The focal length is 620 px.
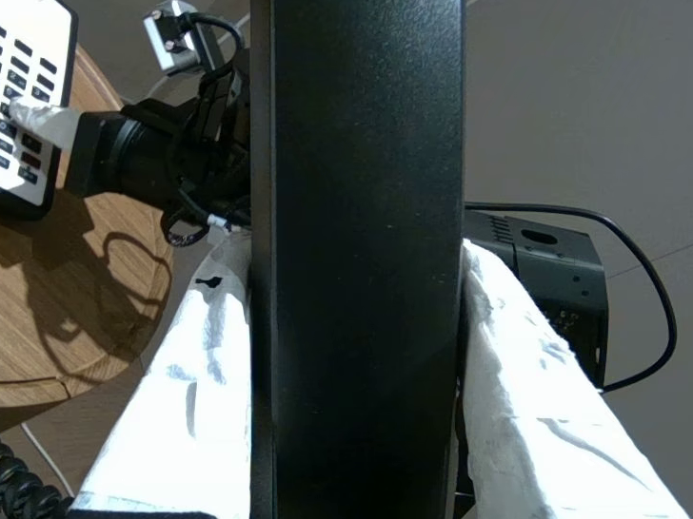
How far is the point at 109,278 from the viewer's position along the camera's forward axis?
48.9 cm

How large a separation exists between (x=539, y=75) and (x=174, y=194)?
83.7 centimetres

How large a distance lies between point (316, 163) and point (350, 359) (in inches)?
1.40

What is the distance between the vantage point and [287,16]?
10.5cm

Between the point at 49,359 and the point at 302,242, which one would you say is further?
the point at 49,359

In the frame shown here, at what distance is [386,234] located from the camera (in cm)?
11.1

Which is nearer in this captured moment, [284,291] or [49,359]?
[284,291]

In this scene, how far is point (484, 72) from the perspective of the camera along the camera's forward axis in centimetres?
110.4

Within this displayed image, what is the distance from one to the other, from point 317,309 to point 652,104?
3.267ft

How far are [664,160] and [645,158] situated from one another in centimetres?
2.5

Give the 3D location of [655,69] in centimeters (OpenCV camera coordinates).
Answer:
(46.4, -28.4, 96.8)

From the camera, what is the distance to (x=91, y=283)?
0.47m

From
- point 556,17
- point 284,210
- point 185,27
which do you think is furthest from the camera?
point 556,17

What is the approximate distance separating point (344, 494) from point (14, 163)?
0.39 meters

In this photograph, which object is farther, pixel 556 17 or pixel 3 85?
pixel 556 17

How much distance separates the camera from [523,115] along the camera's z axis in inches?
41.45

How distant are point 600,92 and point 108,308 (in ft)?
2.76

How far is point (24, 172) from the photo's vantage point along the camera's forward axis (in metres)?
0.42

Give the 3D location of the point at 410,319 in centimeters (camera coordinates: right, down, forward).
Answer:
(1.2, 1.1, 11.3)

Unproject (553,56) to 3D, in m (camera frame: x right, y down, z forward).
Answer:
(0.340, -0.333, 1.049)

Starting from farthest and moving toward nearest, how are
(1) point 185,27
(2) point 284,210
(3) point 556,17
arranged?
(3) point 556,17 > (1) point 185,27 > (2) point 284,210

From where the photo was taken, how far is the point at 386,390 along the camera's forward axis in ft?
0.37

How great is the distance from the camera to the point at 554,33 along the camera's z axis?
1058 mm
